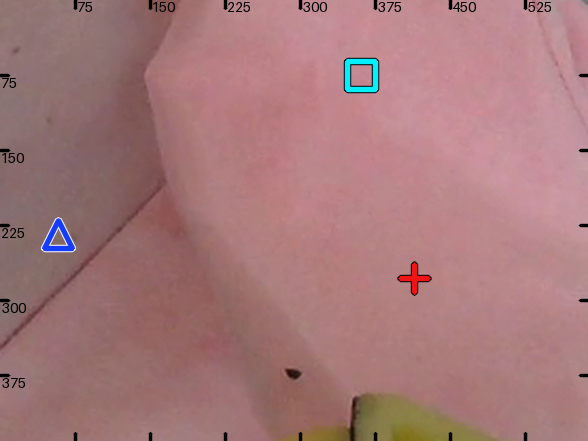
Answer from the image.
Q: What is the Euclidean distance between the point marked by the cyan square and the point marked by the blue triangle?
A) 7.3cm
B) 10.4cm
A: A)
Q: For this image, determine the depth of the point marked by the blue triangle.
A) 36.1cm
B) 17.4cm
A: B)
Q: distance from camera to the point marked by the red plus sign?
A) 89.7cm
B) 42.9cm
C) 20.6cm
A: C)
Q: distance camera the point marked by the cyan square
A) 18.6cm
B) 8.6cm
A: A)
